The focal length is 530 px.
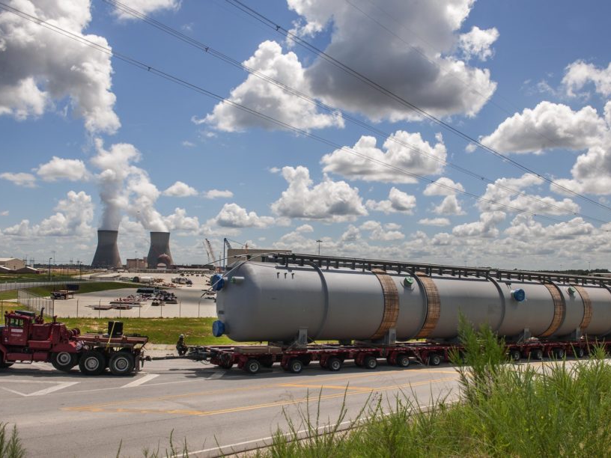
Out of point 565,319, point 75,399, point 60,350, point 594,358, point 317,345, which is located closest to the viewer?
point 594,358

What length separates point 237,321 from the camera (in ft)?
74.8

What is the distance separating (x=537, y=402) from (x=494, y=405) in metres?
0.81

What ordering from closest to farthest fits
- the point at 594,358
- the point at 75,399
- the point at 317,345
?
1. the point at 594,358
2. the point at 75,399
3. the point at 317,345

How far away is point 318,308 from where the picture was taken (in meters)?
23.6

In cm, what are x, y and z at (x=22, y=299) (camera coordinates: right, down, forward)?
(-3618, 908, 6850)

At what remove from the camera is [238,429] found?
13191 millimetres

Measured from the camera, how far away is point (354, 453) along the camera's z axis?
5.21m

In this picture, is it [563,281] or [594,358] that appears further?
[563,281]

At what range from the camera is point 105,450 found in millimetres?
11413

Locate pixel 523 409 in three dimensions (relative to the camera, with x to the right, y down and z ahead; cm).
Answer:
(214, 177, 511)

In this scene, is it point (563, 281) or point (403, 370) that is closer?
point (403, 370)

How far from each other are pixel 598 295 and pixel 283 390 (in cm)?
2620

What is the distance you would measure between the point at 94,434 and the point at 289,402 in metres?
5.88

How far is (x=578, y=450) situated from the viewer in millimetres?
4557

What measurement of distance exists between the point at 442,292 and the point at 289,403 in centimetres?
1350

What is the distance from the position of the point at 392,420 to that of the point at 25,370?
69.0ft

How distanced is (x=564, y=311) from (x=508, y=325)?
5056mm

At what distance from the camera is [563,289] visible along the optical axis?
32887 mm

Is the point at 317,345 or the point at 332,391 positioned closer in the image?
the point at 332,391

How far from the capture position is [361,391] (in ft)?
61.6

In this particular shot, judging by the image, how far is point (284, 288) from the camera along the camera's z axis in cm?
2292

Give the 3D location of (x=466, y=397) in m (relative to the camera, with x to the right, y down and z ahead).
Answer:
(2.08, 2.18, 6.75)
